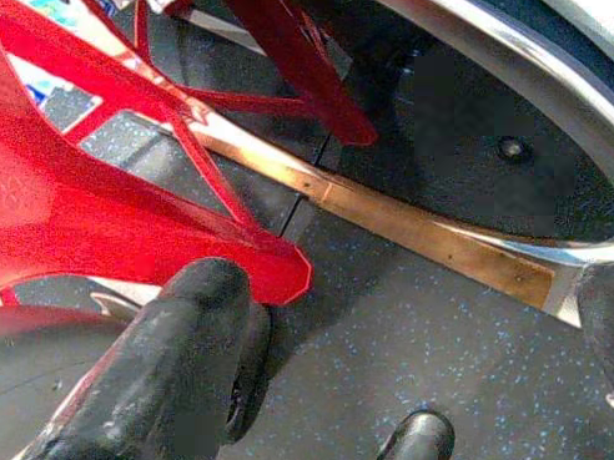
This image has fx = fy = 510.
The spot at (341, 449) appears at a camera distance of 61.8 cm.
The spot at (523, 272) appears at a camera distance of 64.3 cm.
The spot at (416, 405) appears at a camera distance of 60.3 cm.
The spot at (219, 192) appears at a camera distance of 59.8 cm.
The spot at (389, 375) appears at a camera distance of 61.5 cm.
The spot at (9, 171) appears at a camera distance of 28.8 cm.
